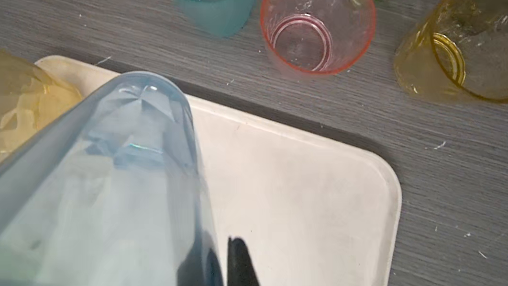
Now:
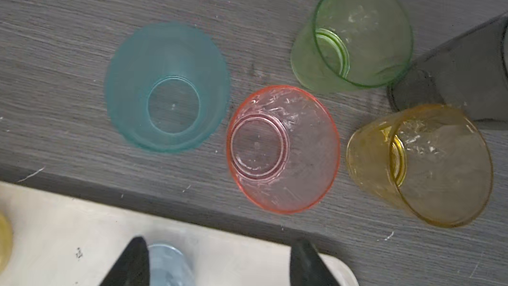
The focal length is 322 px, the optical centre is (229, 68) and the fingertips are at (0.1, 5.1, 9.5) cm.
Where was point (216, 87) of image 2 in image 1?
out of view
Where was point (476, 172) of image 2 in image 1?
out of view
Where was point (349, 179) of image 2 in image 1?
[396, 86]
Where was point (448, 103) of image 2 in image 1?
out of view
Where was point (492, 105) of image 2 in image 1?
out of view
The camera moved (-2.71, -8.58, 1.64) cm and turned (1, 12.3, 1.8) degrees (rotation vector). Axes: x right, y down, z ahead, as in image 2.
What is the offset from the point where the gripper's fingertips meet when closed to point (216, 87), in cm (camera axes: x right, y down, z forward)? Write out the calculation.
In image 1: out of view, so can't triangulate
Depth by eye ~ 21.4 cm
Right of the camera = (x - centre x) * depth / focal length = (216 - 229) * 21.4 / 322 = -0.9 cm
Down from the camera = (y - centre y) * depth / focal length = (87 - 68) * 21.4 / 322 = 1.3 cm
Offset = (right, down, depth) - fingertips = (-0.9, 1.3, 21.4) - (0.1, 5.1, 9.5) = (-1.0, -3.8, 11.9) cm
Would closing now pinch that exact spot? no
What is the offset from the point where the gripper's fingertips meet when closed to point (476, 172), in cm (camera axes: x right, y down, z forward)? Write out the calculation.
In image 1: out of view, so can't triangulate
Depth by eye ~ 25.1 cm
Right of the camera ~ 19.4 cm
Down from the camera ~ 7.6 cm
Offset = (right, down, depth) - fingertips = (19.4, 7.6, 25.1) - (0.1, 5.1, 9.5) = (19.3, 2.5, 15.6) cm
Would closing now pinch that exact spot? no
